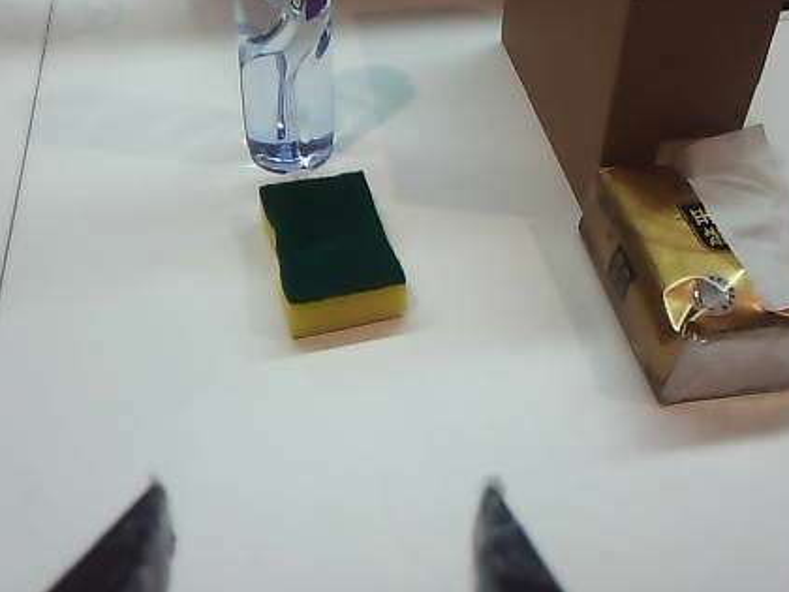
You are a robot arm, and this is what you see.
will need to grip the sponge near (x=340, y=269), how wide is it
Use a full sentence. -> The sponge near (x=340, y=269) measures 6.6 cm across.
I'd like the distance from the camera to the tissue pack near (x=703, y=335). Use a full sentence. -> The tissue pack near (x=703, y=335) has a depth from the camera of 43.2 cm.
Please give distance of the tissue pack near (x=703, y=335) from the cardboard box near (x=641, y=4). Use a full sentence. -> The real-world distance between the tissue pack near (x=703, y=335) and the cardboard box near (x=641, y=4) is approximately 17.7 cm.
